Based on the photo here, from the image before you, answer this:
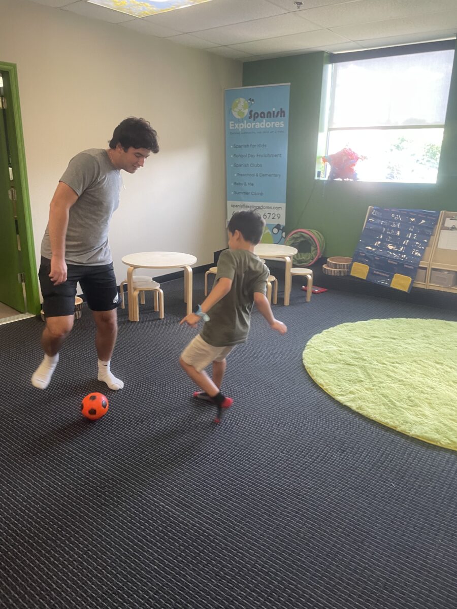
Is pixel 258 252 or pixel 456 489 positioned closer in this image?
pixel 456 489

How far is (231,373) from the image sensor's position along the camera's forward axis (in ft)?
9.87

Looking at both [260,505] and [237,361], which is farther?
[237,361]

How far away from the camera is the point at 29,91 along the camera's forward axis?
11.9 feet

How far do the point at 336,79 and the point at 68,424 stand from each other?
460cm

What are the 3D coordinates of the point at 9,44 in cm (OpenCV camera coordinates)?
(-162, -192, 342)

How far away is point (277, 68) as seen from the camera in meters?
5.30

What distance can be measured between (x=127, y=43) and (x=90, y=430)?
142 inches

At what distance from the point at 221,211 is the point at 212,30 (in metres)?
2.11

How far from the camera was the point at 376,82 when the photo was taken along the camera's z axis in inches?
192

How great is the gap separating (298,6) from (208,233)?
2.70 m

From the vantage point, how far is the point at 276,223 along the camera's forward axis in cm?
547

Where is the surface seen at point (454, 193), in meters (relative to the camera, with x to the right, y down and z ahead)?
(2.22, -1.09, 4.55)

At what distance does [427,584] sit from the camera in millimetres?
1521

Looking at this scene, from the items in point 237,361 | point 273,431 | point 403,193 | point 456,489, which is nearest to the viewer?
point 456,489

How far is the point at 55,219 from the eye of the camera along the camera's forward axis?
83.6 inches

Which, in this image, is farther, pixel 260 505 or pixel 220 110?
pixel 220 110

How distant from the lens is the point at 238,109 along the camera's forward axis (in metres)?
5.32

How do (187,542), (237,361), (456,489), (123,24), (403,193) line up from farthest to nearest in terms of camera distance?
(403,193) → (123,24) → (237,361) → (456,489) → (187,542)

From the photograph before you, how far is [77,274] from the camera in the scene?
2311 mm

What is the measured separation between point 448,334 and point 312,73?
3185mm

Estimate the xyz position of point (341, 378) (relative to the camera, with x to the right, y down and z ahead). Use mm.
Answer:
(715, 467, 2934)

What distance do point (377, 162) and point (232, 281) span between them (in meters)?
3.62
